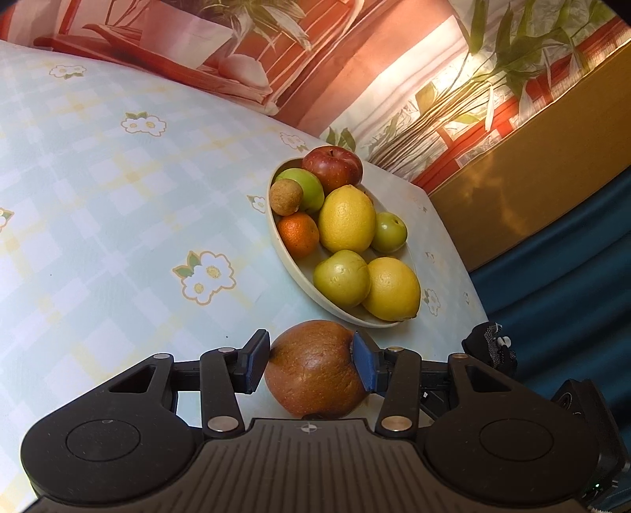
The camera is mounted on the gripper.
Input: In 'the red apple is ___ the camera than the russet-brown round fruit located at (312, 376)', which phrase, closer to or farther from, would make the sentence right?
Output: farther from
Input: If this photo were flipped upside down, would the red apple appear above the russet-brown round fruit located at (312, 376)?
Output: no
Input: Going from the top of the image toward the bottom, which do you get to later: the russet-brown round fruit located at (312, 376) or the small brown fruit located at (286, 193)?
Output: the russet-brown round fruit
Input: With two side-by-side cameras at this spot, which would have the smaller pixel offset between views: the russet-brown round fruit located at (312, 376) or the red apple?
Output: the red apple
